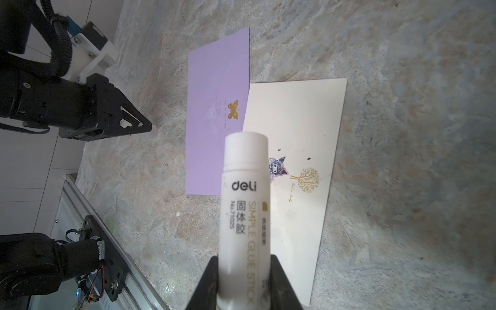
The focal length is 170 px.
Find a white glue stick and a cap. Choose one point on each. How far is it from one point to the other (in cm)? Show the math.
White glue stick: pixel (243, 293), depth ≈ 7.0 cm
Cap: pixel (247, 145), depth ≈ 8.1 cm
Gap in the image plane ≈ 5.7 cm
Depth gap = 8.1 - 7.0 = 1.1 cm
Total distance = √(gap in the image plane² + depth gap²) = √(5.7² + 1.1²) = 5.8 cm
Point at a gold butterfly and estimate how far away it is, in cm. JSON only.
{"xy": [233, 106], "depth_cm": 24.5}
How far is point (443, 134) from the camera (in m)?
0.141
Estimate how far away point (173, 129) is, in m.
0.309
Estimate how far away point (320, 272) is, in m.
0.175
